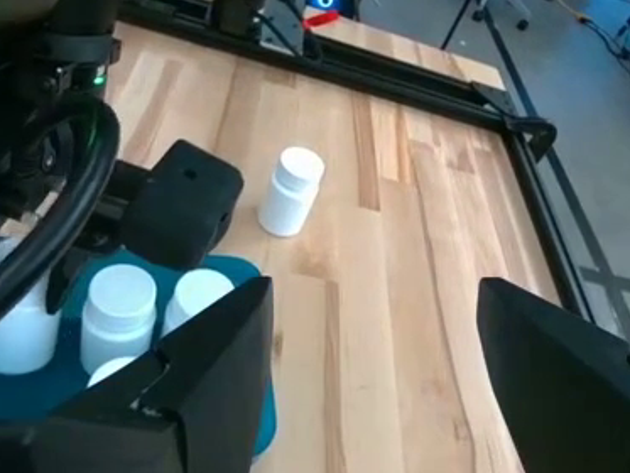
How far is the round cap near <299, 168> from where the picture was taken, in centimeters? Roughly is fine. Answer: 43
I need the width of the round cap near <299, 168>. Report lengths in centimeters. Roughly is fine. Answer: 3
